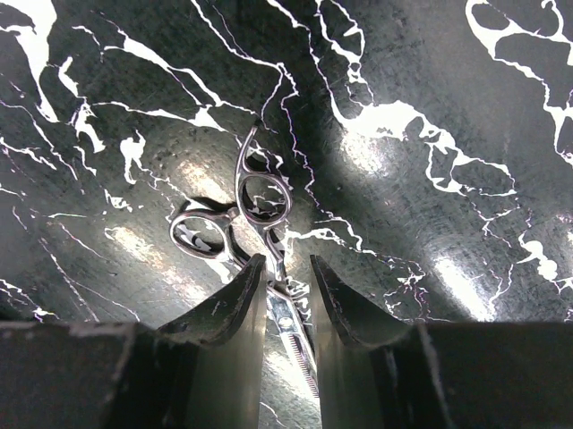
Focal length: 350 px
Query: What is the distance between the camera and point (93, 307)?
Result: Point (93, 307) sits about 187mm away.
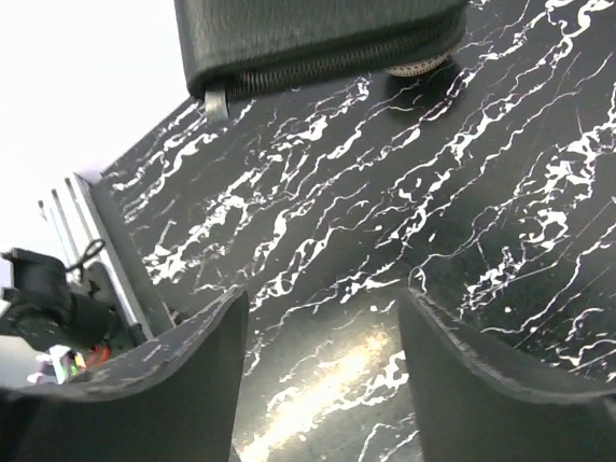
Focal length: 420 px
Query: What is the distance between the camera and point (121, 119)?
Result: Point (121, 119) sits about 710mm away.
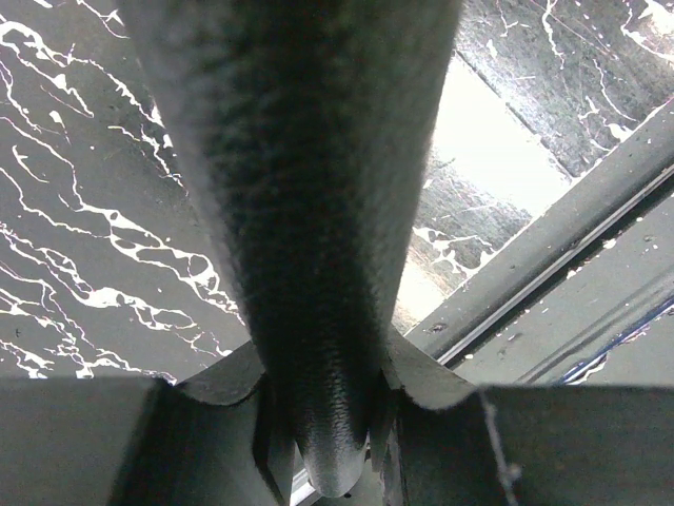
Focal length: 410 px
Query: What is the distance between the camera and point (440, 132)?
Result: Point (440, 132) sits about 233mm away.
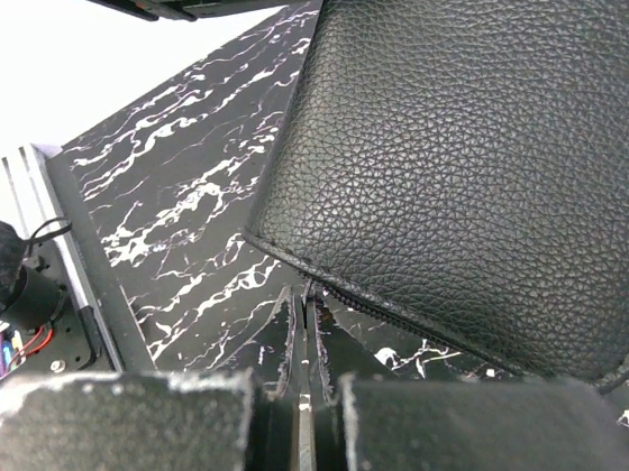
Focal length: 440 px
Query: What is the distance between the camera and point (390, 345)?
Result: Point (390, 345) sits about 406mm away.
